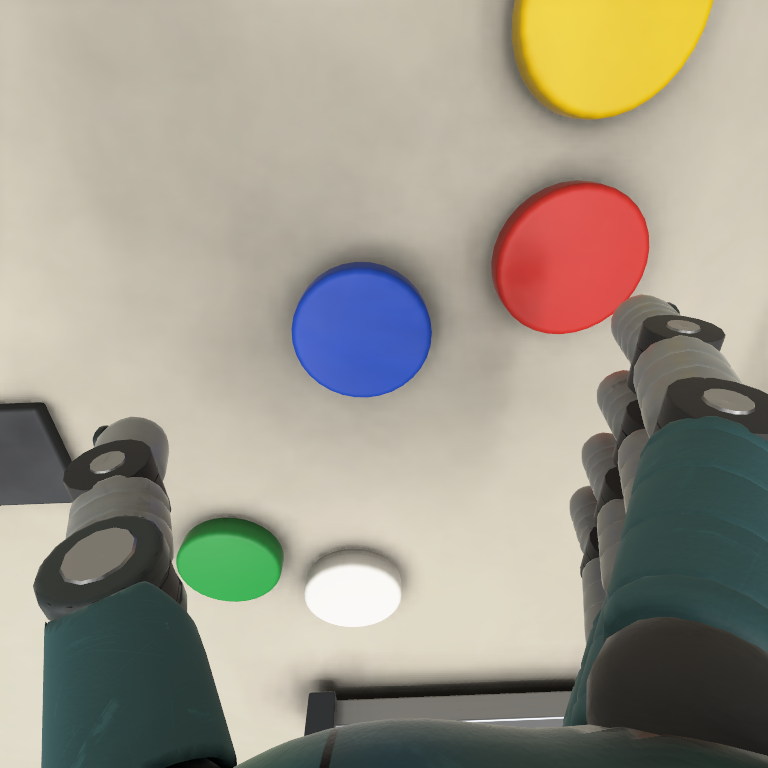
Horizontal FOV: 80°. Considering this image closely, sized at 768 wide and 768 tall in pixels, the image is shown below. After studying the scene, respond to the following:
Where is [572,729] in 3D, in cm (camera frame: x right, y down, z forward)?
(1.6, 2.9, 3.8)

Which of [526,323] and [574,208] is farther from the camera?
[526,323]

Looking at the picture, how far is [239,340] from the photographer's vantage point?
20.7 centimetres

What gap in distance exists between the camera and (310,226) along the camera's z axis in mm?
183

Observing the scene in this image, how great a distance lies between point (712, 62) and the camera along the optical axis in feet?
0.521

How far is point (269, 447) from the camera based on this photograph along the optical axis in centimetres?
23.7

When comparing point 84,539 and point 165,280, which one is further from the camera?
point 165,280

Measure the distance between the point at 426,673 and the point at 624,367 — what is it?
273 mm

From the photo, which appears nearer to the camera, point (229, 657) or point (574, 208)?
point (574, 208)

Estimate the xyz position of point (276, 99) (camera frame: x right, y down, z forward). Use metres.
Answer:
(-0.038, -0.101, 0.161)

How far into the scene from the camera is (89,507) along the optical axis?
10.4cm

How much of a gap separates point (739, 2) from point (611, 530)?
178 mm

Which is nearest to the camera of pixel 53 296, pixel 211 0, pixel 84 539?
pixel 84 539

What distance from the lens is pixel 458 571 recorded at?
0.945ft

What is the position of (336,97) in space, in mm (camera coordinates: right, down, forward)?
(-17, -102, 161)

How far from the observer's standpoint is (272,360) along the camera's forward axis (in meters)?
0.212

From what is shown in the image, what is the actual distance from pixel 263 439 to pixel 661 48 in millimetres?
221

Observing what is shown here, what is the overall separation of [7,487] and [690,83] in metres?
0.352

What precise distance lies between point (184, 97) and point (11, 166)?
0.072 m

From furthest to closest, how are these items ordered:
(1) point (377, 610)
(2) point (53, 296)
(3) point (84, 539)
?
1. (1) point (377, 610)
2. (2) point (53, 296)
3. (3) point (84, 539)

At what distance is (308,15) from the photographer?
0.150m

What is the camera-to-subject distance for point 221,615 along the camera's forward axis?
0.305 m
